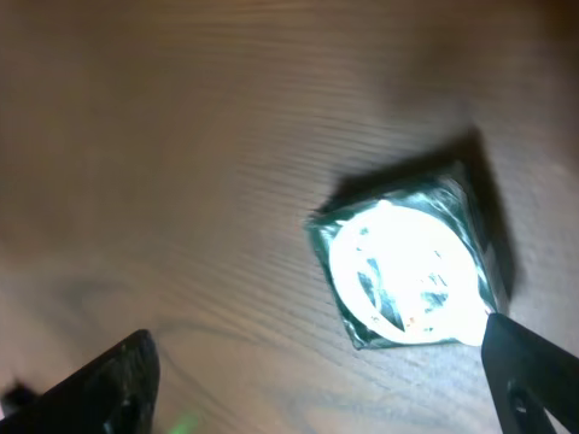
Compare the depth of point (437, 254) and point (120, 140). Which is farther?
[a] point (120, 140)
[b] point (437, 254)
Answer: a
Estimate the camera's range to point (374, 211).
[a] 5.5 inches
[b] 7.9 inches
Answer: a
Between point (541, 361) and point (396, 394), which is further from where the shot was taken?
[a] point (396, 394)
[b] point (541, 361)
Answer: a
For this image, is point (499, 359) less than 2 inches away from the camera?
[a] No
[b] Yes
Answer: a
